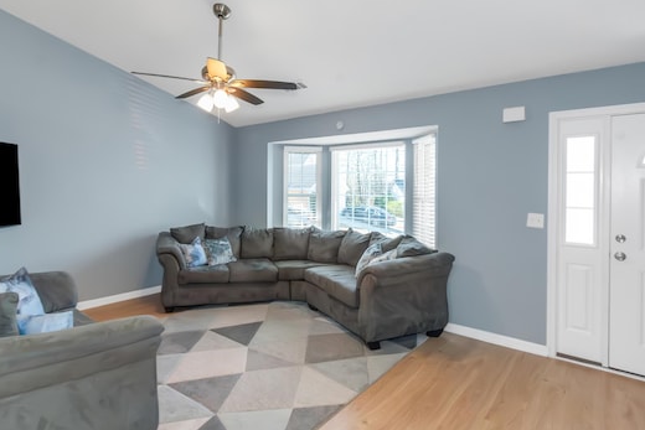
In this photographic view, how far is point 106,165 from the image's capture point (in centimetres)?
407

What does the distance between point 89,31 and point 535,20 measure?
3.96 m

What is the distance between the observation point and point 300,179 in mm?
5602

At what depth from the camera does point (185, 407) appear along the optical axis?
7.47 feet

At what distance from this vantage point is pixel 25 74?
3.37 metres

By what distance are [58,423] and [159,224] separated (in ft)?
11.5

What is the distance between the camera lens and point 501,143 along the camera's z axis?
11.0 feet

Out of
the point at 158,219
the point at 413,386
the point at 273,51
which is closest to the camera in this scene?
the point at 413,386

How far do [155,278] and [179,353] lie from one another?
6.84ft

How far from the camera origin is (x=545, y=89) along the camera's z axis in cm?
312

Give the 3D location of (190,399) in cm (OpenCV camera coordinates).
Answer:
(-88, 122, 236)

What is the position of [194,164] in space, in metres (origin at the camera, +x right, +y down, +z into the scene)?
(-1.91, -0.76, 5.11)

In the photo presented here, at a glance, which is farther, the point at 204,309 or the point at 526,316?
the point at 204,309

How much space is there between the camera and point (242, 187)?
18.8 ft

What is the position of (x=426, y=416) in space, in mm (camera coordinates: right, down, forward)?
(646, 1270, 2312)

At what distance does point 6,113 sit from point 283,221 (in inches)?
142

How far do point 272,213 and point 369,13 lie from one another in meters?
3.55

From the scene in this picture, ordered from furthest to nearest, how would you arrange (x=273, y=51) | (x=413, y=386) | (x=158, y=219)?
(x=158, y=219) > (x=273, y=51) > (x=413, y=386)

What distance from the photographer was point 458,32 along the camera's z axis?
106 inches

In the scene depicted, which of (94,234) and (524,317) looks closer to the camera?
(524,317)

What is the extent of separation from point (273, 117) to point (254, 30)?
217cm

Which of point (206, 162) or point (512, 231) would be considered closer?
point (512, 231)

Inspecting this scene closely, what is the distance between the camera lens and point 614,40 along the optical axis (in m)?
2.54
